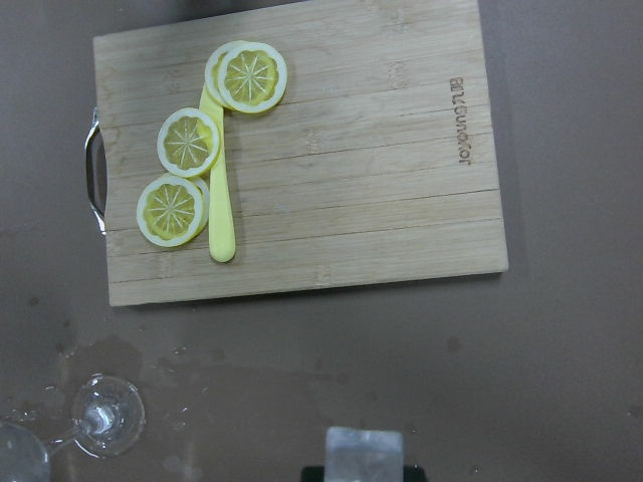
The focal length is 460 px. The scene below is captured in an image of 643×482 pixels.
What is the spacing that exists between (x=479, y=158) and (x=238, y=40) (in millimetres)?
223

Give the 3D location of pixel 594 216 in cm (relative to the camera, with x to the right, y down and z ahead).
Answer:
(21.4, -1.8, 36.5)

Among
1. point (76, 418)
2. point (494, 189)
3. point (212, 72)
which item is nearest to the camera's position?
point (494, 189)

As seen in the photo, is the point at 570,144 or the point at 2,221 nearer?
the point at 570,144

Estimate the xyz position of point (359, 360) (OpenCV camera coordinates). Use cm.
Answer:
(3.0, 10.0, 38.4)

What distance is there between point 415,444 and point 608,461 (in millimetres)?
146

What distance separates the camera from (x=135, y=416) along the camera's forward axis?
0.407 meters

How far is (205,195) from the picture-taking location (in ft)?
1.268

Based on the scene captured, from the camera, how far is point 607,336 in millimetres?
359

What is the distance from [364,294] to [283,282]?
0.221 ft

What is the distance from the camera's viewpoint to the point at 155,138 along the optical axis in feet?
1.310

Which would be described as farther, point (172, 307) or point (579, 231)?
point (172, 307)

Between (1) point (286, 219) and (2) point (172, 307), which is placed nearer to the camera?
(1) point (286, 219)

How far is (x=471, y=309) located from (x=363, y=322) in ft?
0.288

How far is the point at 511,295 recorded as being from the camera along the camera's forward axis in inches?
14.58

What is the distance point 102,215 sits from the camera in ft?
1.363

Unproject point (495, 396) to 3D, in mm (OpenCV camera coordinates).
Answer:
(137, 124, 368)

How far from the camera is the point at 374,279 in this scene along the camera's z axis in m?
0.370

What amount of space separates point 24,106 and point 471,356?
461 mm

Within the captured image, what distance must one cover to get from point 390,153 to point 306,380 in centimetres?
20.0

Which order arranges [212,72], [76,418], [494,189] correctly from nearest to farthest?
1. [494,189]
2. [212,72]
3. [76,418]

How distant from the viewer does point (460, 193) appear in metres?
0.364

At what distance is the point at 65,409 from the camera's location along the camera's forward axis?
1.366 ft
